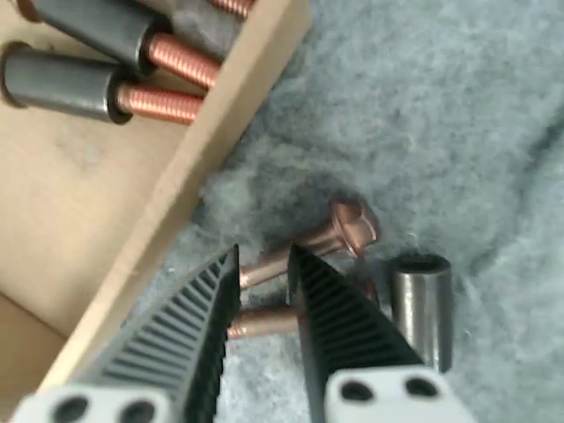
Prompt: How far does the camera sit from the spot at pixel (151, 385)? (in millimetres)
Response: Somewhere near 78 mm.

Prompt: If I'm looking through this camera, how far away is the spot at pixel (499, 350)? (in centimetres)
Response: That's 13.2 cm.

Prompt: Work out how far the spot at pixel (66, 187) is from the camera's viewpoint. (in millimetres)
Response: Somewhere near 150 mm.

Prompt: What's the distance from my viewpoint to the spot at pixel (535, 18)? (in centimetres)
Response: Depth: 10.6 cm.

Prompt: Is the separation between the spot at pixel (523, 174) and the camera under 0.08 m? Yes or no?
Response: no

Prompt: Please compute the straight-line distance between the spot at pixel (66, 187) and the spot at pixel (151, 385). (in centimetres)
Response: I'd say 10.2 cm.

